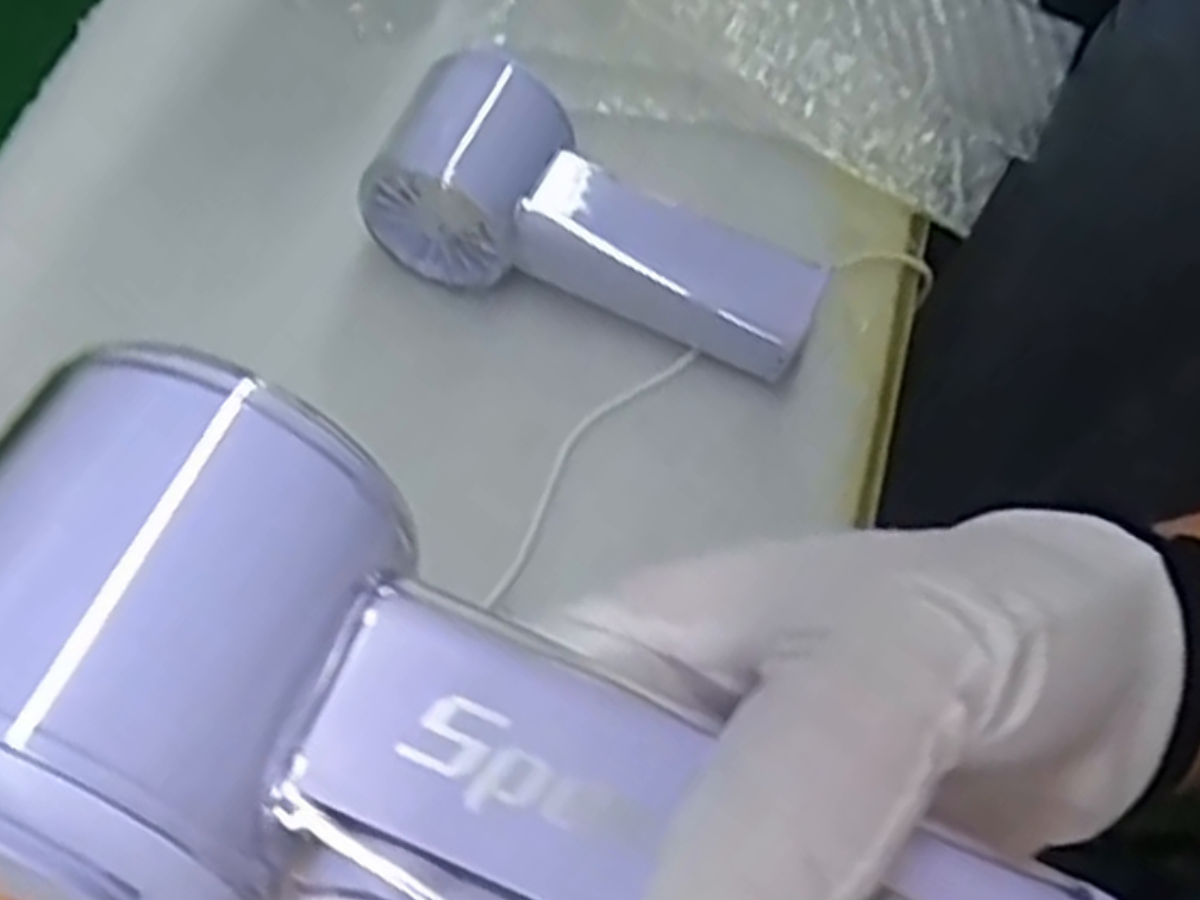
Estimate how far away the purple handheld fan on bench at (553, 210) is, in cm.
40.3
